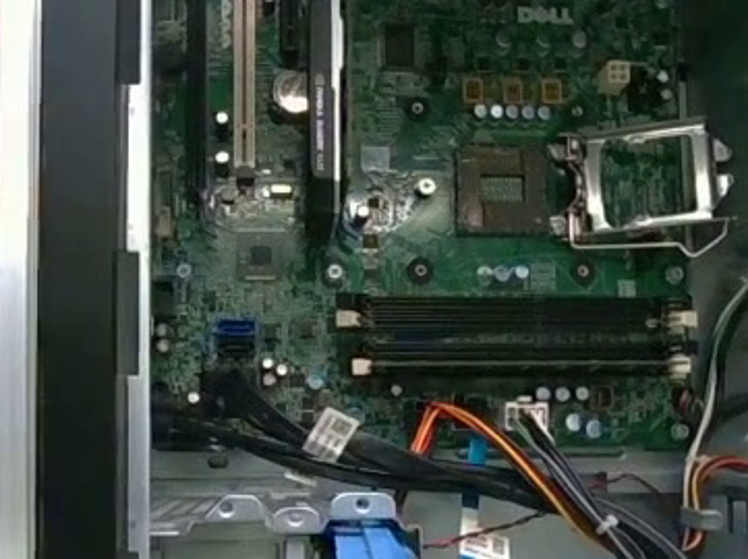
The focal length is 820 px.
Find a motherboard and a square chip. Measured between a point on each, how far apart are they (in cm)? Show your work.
Motherboard: pixel (367, 83), depth: about 37.6 cm
Square chip: pixel (502, 179), depth: about 37.5 cm
Gap across the image: about 7.6 cm
Depth gap = 37.6 - 37.5 = 0.1 cm
Total distance = sqrt(gap across the image^2 + depth gap^2) = sqrt(7.6^2 + 0.1^2) = 7.6 cm
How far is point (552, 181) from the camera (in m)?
0.377
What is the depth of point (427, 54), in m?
0.378
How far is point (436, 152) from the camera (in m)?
0.375
